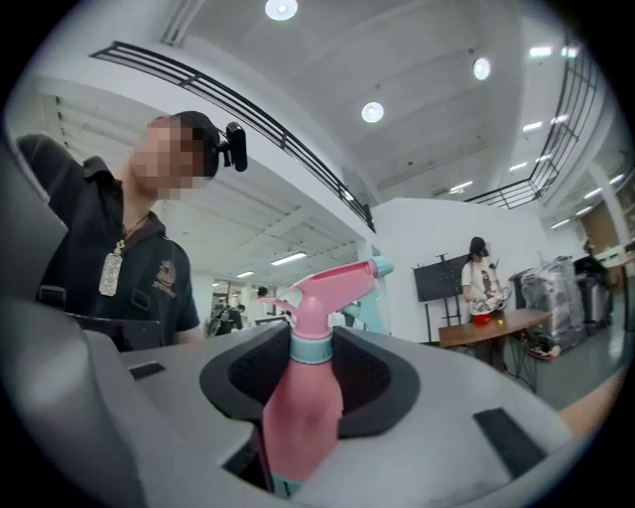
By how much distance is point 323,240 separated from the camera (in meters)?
3.019

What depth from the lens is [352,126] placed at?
3090 mm

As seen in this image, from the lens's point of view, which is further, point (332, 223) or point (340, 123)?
point (340, 123)

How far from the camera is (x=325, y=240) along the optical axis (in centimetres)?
302.3

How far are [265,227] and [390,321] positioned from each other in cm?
315.5

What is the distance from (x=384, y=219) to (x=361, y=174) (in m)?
1.818

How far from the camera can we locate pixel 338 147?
11.630 ft

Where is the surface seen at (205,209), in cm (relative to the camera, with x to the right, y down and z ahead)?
(-161.7, -63.2, 192.5)

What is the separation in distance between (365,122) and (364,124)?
57mm

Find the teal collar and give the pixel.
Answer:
(310, 347)

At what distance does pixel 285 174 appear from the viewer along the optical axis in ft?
4.531

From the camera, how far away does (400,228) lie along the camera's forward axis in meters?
3.119

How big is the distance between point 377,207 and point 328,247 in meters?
1.702

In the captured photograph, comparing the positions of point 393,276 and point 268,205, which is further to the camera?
point 393,276

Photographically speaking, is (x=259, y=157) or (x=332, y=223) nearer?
(x=259, y=157)

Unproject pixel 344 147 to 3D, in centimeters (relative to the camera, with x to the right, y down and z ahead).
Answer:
(86.8, -291.7, 363.8)

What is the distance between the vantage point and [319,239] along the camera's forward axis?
2964mm

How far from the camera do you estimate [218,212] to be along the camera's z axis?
202.2 centimetres
